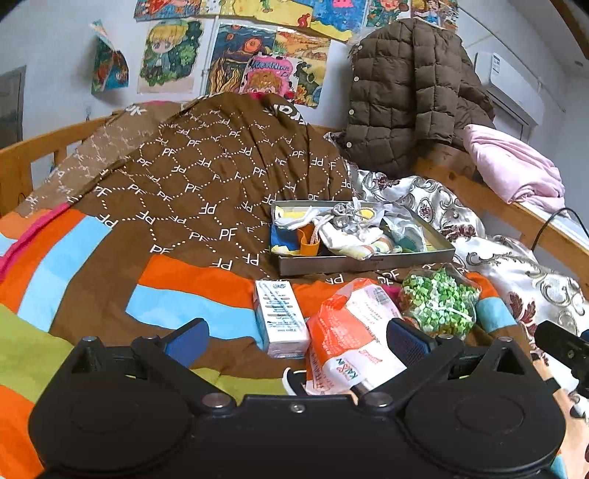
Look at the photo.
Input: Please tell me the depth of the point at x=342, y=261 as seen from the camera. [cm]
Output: 46.8 cm.
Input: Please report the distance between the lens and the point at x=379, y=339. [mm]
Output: 300 mm.
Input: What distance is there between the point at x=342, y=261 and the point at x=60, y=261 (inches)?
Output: 16.8 in.
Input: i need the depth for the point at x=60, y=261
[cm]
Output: 23.7 cm.
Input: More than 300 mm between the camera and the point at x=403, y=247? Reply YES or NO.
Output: YES.
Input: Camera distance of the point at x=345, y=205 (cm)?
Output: 50.7 cm.
